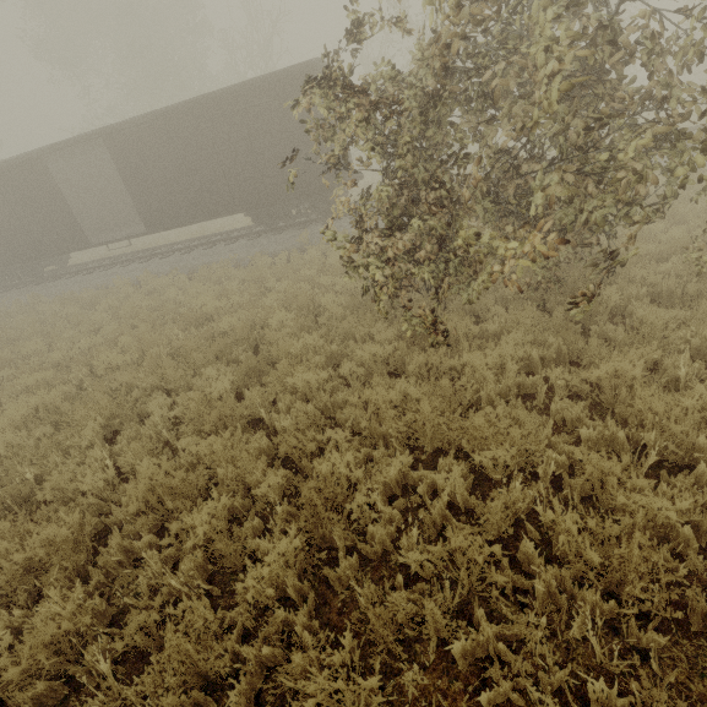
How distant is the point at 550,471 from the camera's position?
12.9 ft

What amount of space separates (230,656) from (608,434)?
13.6ft

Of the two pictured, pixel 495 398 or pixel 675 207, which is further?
pixel 675 207

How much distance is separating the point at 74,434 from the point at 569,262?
9.07m

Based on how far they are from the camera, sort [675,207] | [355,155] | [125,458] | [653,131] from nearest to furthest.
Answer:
[653,131]
[125,458]
[675,207]
[355,155]

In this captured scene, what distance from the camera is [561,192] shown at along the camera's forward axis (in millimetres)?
4626

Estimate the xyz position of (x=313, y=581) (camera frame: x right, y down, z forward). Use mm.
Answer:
(-390, 2186, 3807)

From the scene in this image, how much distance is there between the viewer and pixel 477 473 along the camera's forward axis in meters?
4.42

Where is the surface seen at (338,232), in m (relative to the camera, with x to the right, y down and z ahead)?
(-0.49, -4.02, 12.89)

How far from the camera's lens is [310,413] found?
18.6 ft

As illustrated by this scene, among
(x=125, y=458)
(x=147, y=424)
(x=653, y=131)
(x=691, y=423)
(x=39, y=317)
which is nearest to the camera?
(x=691, y=423)

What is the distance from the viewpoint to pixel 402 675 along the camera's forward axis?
9.92 ft

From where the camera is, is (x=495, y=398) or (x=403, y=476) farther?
(x=495, y=398)

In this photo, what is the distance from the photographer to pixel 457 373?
5.93m

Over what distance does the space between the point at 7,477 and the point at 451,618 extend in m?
6.42

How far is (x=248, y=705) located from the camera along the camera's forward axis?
118 inches

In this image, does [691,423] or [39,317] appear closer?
[691,423]

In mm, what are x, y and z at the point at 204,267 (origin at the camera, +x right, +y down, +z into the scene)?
(-5026, -2886, 13074)

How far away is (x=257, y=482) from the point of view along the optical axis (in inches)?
186

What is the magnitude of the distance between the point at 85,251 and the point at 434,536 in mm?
29044

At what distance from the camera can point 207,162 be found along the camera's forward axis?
13.5 m

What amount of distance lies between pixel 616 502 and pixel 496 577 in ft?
4.08

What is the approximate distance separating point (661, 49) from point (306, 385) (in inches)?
240
